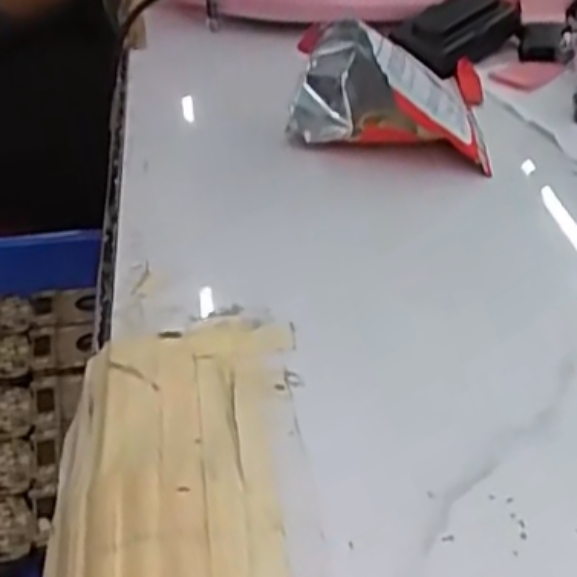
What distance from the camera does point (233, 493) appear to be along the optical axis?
0.952ft

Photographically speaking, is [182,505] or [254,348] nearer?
[182,505]

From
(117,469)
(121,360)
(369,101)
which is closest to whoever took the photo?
(117,469)

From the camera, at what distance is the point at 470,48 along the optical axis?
58.6 cm

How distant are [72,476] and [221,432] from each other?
0.053m

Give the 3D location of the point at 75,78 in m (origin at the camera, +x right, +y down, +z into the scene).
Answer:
(-0.214, -0.212, 0.883)

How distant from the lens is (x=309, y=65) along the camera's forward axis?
503mm

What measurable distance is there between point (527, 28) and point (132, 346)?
0.403 metres

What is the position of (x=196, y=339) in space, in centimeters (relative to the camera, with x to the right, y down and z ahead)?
(-3.8, 2.1, 35.7)

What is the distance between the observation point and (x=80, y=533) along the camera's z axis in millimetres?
280

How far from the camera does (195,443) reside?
0.308 meters

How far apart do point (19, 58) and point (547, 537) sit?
2.382ft

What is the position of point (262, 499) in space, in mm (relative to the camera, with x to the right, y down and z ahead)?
(-9, 71, 292)

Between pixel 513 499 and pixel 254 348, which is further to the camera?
pixel 254 348

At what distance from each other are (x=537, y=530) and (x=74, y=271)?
497 millimetres

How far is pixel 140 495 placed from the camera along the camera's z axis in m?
0.287

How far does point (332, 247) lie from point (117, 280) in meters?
0.140

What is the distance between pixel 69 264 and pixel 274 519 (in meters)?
0.455

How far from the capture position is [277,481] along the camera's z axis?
0.299 metres

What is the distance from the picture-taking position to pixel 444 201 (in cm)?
48.3

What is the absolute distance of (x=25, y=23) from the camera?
792 millimetres

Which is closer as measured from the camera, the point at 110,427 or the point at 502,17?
the point at 110,427

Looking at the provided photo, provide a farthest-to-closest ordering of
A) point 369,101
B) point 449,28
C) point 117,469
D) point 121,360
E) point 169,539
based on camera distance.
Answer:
point 449,28, point 369,101, point 121,360, point 117,469, point 169,539
